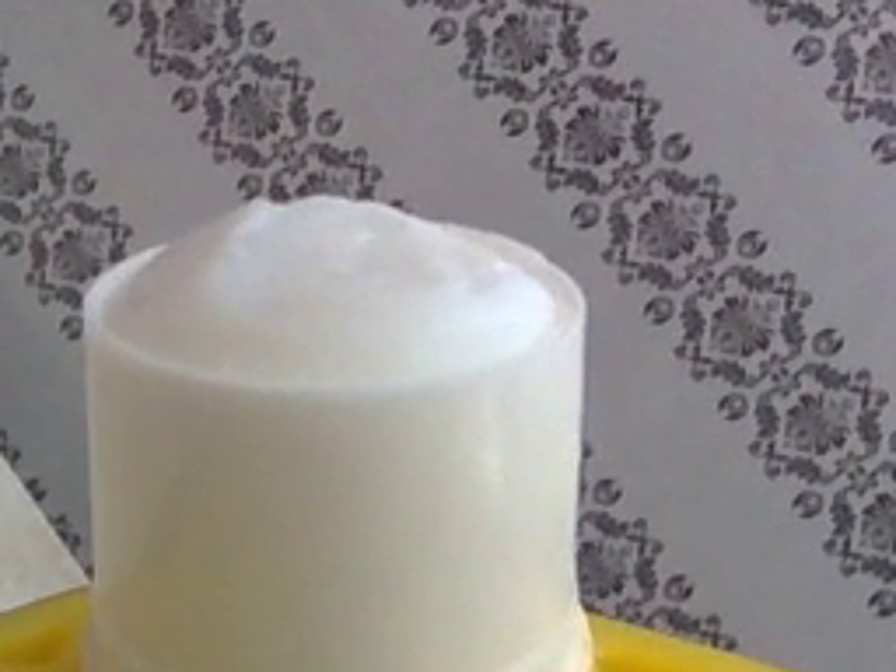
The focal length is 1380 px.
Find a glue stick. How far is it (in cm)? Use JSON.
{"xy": [337, 638], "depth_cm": 5.8}
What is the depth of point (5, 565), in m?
0.662
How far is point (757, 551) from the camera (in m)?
0.688
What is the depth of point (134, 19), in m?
0.758
